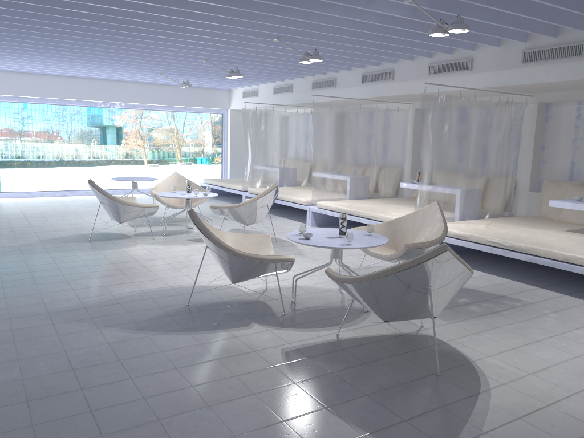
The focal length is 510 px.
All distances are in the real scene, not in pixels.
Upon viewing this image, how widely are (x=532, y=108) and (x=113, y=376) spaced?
20.4 feet

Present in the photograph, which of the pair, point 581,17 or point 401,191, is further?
point 401,191

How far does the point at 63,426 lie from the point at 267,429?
0.91 meters

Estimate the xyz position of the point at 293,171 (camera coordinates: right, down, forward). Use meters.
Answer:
(0.03, -0.95, 10.10)

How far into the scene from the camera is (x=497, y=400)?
260cm

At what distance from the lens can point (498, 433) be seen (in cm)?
231

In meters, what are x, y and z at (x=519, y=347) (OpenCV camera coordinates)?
(1.49, 0.84, 3.31)

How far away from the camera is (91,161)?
12.4m

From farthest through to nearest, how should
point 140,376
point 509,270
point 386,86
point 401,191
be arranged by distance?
point 401,191 → point 386,86 → point 509,270 → point 140,376

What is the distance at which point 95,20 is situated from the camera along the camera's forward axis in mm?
5207

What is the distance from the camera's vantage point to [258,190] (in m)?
9.09

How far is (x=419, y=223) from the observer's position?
16.0 feet

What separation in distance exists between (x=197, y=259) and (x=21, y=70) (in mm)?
6833

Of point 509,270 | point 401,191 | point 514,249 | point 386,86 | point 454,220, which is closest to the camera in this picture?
point 514,249

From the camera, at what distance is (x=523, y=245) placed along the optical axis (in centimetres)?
474

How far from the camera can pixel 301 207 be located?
7.91m

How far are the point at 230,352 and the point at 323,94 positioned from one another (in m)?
6.67

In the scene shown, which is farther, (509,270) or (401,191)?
(401,191)

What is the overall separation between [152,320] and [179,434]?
58.6 inches

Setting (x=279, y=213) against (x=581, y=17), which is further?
(x=279, y=213)

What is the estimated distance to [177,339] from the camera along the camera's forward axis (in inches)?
129

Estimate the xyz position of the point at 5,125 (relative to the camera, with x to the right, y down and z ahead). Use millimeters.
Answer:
(-6397, -2081, 11289)

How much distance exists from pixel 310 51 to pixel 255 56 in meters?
1.08
